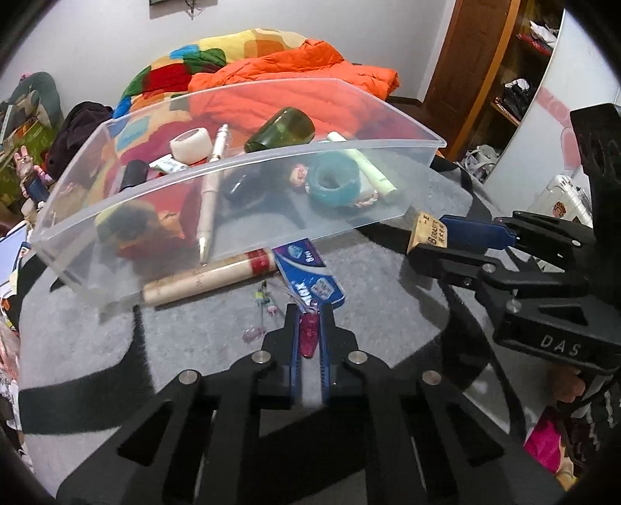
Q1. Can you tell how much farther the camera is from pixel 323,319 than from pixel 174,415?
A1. roughly 5.9 cm

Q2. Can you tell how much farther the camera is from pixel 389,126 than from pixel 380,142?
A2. roughly 5.9 cm

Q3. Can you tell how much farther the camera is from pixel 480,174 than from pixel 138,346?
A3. roughly 104.2 cm

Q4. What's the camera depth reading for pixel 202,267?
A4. roughly 12.8 cm

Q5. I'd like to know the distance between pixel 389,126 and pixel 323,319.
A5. roughly 16.3 cm

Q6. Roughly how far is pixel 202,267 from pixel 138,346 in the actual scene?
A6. roughly 6.5 cm

